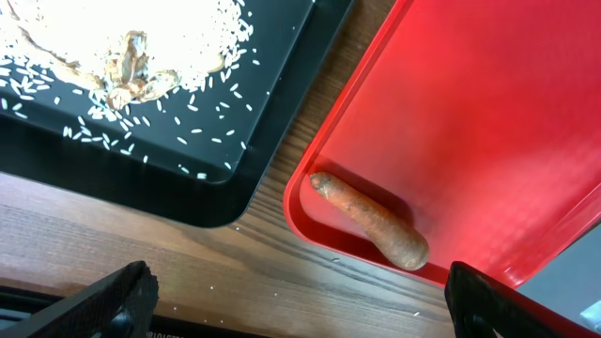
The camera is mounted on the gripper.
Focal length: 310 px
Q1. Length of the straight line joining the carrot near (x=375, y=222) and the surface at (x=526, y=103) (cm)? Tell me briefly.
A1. The distance from the carrot near (x=375, y=222) to the surface at (x=526, y=103) is 15.2 centimetres.

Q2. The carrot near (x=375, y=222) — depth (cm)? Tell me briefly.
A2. The distance between the lens and the carrot near (x=375, y=222) is 23.6 centimetres.

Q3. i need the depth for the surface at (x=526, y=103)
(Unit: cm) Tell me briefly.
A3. In camera coordinates, the surface at (x=526, y=103) has a depth of 23.7 centimetres.

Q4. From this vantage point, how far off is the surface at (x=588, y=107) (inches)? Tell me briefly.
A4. Along the camera's viewing axis, the surface at (x=588, y=107) is 9.8 inches out.

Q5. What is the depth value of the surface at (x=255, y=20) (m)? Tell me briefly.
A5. The surface at (x=255, y=20) is at a depth of 0.177 metres.

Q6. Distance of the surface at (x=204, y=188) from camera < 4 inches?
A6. No

